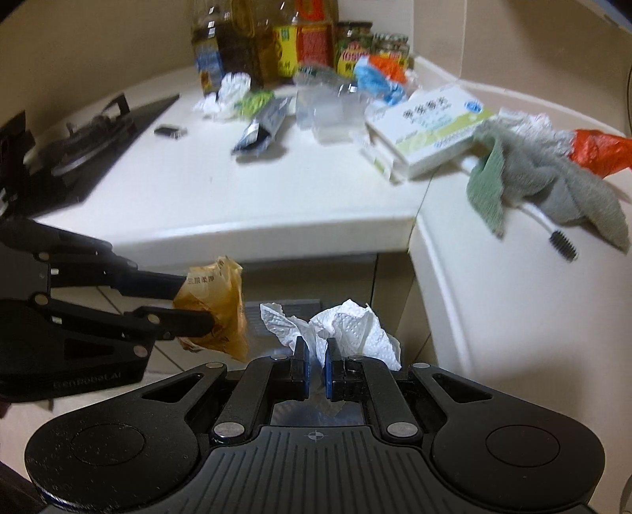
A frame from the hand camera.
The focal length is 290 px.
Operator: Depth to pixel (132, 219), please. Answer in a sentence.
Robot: The scene depth at pixel (132, 219) is 0.25 m.
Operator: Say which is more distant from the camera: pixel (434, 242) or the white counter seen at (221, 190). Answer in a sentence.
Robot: For pixel (434, 242) versus the white counter seen at (221, 190), the deeper object is the white counter seen at (221, 190).
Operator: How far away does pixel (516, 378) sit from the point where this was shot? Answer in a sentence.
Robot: The camera sees pixel (516, 378) at a depth of 0.13 m.
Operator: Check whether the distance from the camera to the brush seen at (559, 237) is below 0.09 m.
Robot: no
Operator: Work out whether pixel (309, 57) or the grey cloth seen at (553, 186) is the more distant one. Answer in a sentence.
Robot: Ranking pixel (309, 57) and the grey cloth seen at (553, 186) by depth, the farther comes out as pixel (309, 57).
